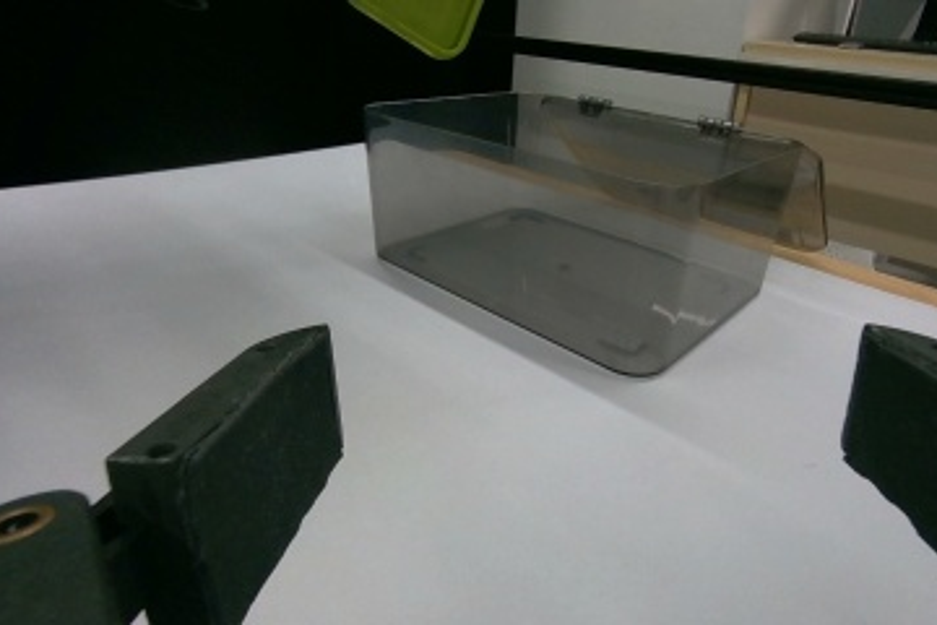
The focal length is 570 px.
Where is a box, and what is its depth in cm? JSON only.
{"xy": [584, 212], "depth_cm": 26.1}
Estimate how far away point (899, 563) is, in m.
0.192
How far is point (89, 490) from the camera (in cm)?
19.8
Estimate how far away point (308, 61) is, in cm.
133.8
